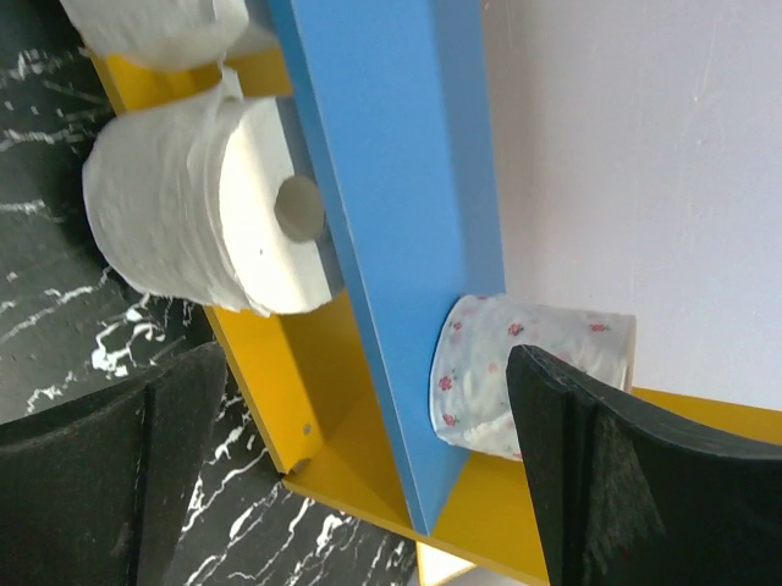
Between the paper towel wrapper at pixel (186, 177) and the blue board at pixel (386, 73), the object the gripper's fingertips would have to travel farther to reach is the blue board.
In the image, the sideways direction away from the white roll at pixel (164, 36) for the gripper is right.
Vertical direction in the photo, the paper towel wrapper to the white roll: up.
